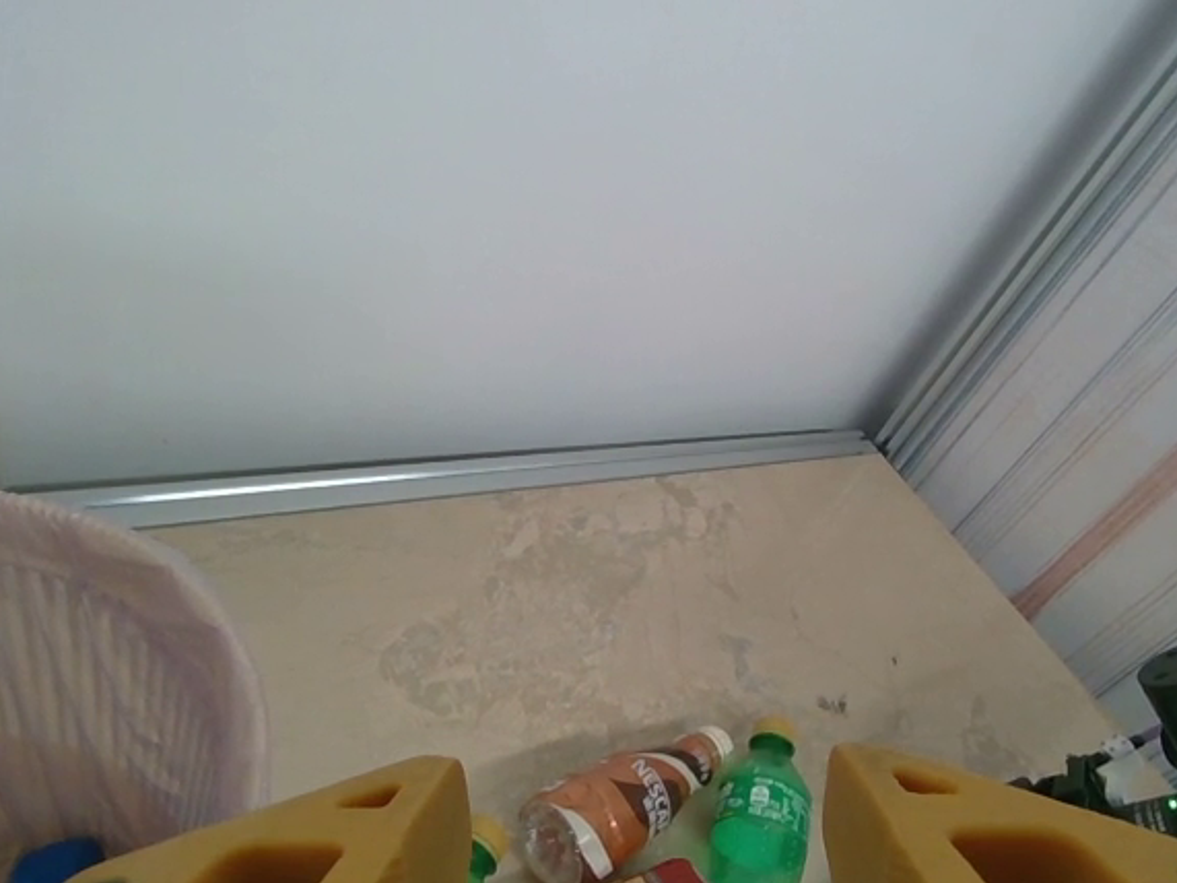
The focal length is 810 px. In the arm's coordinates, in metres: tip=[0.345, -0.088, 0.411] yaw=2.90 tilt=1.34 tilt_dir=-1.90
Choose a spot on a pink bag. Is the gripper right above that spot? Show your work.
Pink bag: pixel (106, 681)
Going straight down, the gripper lands: below the picture
Error right in the picture ≈ -0.106 m
Error up in the picture ≈ 0.088 m
Picture right, in the arm's axes = (cos(yaw), sin(yaw)) = (cos(2.90), sin(2.90)) = (-0.971, 0.239)
Picture up, in the arm's axes = (-sin(yaw), cos(yaw)) = (-0.239, -0.971)
Move = error right × picture right + error up × picture up = -0.106 × (-0.971, 0.239) + 0.088 × (-0.239, -0.971) = (0.082, -0.111) m
Goal = tip + move = (0.345, -0.088) + (0.082, -0.111) = (0.427, -0.199) m
Length of the move = √(0.082² + (-0.111)²) = 0.138 m
Lined up (within 0.02 m)? 0.138 ≥ 0.02, so no
